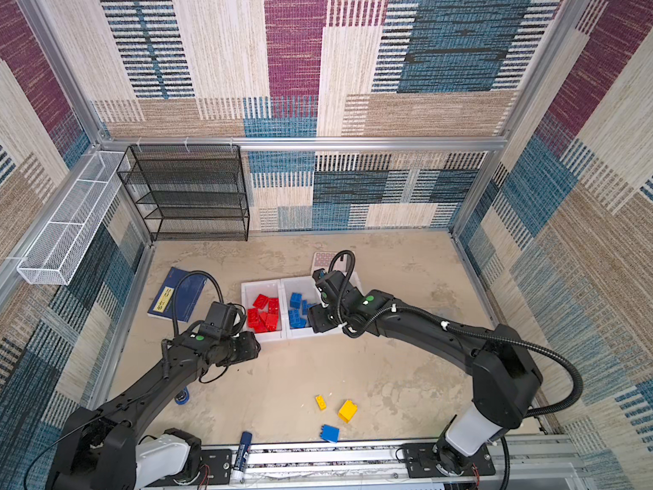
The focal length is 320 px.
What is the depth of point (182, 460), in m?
0.63
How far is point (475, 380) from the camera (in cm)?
47.0
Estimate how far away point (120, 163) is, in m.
0.88
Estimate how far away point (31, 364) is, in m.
0.71
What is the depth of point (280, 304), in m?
0.94
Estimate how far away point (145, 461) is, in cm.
51.4
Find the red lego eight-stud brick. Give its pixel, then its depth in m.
(270, 322), 0.952 m
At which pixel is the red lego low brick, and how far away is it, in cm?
(273, 309), 99.6 cm
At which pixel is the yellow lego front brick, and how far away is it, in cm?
(347, 412), 80.4 cm
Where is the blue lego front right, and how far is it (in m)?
(328, 432), 0.795 m
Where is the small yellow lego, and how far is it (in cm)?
(321, 402), 82.5 cm
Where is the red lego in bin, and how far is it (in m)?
(259, 302), 1.009 m
